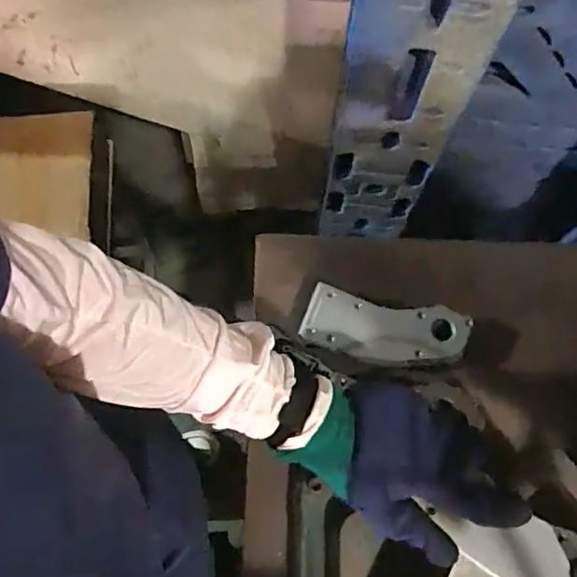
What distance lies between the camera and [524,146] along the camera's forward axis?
920 mm

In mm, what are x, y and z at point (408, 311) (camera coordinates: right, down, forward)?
(129, 25, 615)

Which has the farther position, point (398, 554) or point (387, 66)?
point (387, 66)

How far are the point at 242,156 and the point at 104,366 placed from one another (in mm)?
805

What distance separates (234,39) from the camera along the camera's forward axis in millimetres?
832

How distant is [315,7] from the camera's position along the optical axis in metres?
0.774

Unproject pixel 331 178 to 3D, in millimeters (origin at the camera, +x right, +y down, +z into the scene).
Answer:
(65, -163, 852)

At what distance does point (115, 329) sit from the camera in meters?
0.357

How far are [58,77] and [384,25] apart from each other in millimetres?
579

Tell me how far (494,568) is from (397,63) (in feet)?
1.600

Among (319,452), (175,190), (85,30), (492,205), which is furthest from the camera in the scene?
(175,190)

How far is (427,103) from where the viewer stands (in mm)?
661

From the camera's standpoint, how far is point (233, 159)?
1.119 meters

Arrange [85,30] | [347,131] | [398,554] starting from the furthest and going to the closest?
[85,30] > [347,131] > [398,554]

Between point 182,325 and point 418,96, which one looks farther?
point 418,96

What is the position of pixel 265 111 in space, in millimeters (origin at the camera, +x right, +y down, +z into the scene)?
(-40, -309, 999)

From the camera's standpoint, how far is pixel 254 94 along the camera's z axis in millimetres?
954

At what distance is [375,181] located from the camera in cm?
84.3

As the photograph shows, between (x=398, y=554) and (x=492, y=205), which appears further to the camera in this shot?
(x=492, y=205)

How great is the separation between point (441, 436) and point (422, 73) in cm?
39.0

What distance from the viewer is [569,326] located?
0.650 meters

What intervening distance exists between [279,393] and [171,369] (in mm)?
81

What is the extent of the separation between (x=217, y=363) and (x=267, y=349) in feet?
0.136
